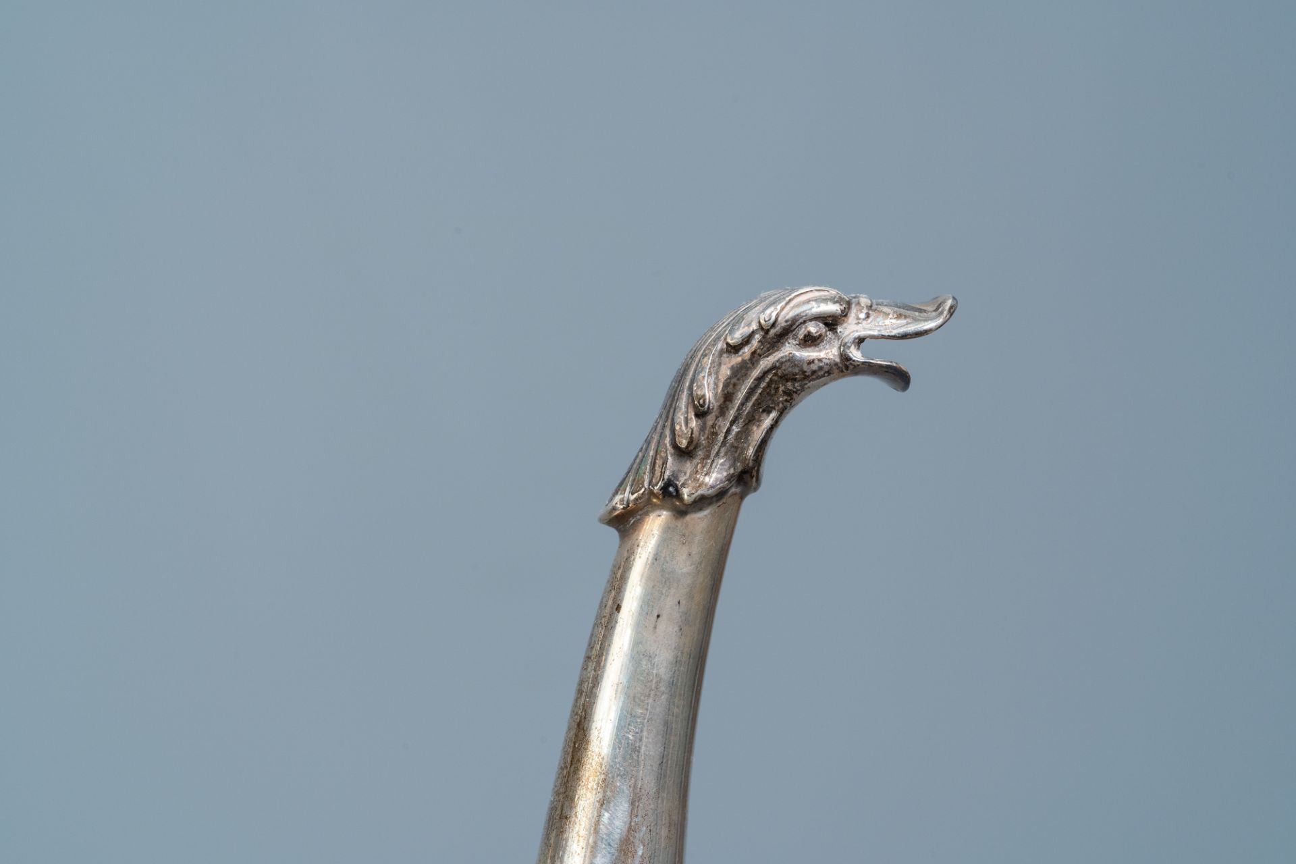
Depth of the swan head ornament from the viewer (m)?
0.227

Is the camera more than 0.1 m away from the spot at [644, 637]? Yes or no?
Yes

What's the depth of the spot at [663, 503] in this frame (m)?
0.228

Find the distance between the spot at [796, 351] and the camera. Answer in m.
0.228

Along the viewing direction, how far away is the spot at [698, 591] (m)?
0.228

